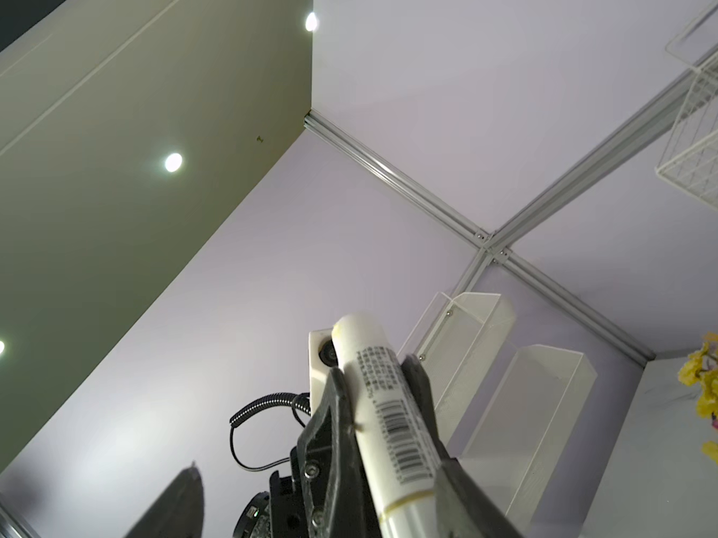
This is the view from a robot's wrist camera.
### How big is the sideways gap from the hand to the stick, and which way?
2.3 centimeters to the right.

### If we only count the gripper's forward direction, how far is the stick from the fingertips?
2.1 centimeters.

